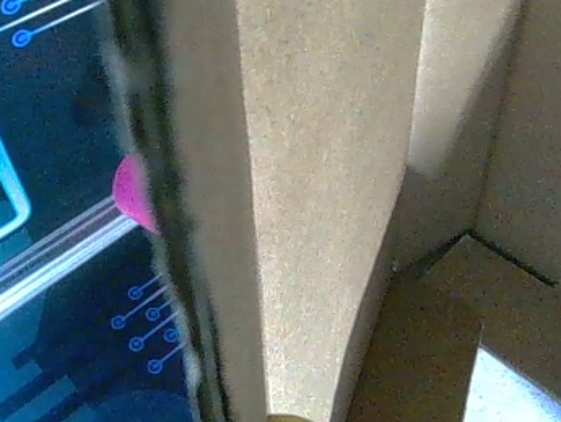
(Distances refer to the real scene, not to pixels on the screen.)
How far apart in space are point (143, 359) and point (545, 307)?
0.56 m

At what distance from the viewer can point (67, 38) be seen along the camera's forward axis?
0.59 m

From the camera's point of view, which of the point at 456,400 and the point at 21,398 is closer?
the point at 456,400

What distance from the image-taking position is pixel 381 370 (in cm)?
26.6

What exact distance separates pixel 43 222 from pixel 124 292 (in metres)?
0.13

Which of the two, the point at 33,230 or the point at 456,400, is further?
the point at 33,230

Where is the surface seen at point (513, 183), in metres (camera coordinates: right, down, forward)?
(0.111, -0.013, 0.310)

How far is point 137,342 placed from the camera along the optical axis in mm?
769

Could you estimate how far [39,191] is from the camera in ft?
2.36

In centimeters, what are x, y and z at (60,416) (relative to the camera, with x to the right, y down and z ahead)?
(-25.2, 23.5, 71.5)

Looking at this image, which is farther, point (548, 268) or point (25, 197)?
point (25, 197)

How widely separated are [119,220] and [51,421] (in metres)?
0.26

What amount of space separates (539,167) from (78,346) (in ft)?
2.03

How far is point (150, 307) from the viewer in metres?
0.80

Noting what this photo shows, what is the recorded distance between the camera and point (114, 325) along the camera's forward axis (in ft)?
2.55

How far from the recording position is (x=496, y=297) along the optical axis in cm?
30.8

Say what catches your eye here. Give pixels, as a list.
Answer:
- cardboard wall [317, 64]

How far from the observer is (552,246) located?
1.021 ft
